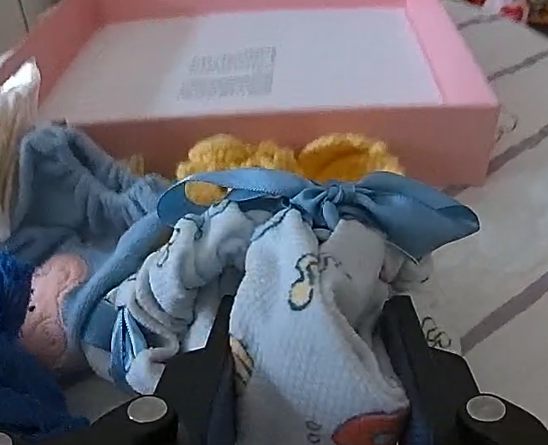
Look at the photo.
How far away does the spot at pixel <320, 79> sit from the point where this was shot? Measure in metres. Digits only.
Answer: 0.326
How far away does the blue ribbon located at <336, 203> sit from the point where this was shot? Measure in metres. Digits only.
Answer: 0.122
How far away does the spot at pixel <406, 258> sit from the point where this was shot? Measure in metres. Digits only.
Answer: 0.125
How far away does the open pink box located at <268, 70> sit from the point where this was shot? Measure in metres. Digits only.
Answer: 0.339
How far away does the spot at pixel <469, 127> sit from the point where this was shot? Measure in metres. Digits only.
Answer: 0.220
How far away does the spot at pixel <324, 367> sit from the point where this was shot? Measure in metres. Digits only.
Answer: 0.090
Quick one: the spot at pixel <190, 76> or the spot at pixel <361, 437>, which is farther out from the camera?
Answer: spot at pixel <190, 76>
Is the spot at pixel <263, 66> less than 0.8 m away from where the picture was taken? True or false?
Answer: True
